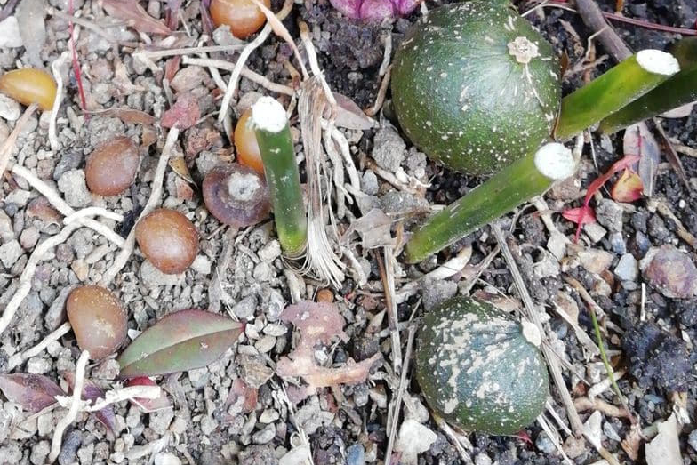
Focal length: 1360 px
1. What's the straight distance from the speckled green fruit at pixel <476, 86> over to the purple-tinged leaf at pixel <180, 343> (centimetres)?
approx 7.3 cm
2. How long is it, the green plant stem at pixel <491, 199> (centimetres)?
About 3.3 cm.
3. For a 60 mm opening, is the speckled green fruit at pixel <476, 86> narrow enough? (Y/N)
Y
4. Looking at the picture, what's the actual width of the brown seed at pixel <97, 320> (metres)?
Somewhere near 0.010 m.
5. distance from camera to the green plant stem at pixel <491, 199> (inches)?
Roughly 9.0 in.
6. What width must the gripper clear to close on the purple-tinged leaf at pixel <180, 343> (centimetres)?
I'd put it at 1.1 cm.
